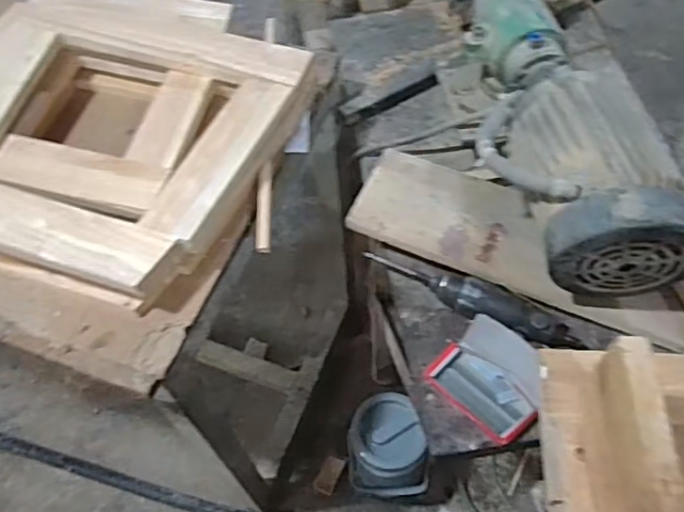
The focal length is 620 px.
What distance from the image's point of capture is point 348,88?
1131mm

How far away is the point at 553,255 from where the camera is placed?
28.28 inches

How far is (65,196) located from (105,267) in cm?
13.1

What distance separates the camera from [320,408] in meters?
1.512

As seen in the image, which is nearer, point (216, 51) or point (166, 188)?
point (166, 188)

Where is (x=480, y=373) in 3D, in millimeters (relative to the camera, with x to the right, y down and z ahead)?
(183, 154, 817)

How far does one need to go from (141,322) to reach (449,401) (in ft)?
1.317

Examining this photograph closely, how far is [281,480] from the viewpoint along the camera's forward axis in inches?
55.91

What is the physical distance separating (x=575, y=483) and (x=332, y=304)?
1269 mm

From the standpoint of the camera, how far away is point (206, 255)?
83.3 centimetres

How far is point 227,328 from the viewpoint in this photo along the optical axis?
1662 mm

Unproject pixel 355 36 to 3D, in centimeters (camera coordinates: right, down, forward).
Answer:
(2.7, -43.4, 122.5)

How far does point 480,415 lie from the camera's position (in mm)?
781

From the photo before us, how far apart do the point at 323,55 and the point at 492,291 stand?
499 mm

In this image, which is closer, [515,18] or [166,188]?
[166,188]

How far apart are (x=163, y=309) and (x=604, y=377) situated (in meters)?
0.545

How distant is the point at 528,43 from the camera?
0.872 meters

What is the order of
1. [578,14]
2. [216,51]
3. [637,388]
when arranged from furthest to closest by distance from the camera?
[578,14] > [216,51] > [637,388]

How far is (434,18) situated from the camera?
4.010 ft

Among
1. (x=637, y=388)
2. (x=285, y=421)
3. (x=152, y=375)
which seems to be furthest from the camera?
(x=285, y=421)

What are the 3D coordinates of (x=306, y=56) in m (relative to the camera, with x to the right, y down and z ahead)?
(-0.052, -0.292, 0.911)

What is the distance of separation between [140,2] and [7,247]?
48.8cm

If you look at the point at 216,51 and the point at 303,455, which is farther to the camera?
the point at 303,455
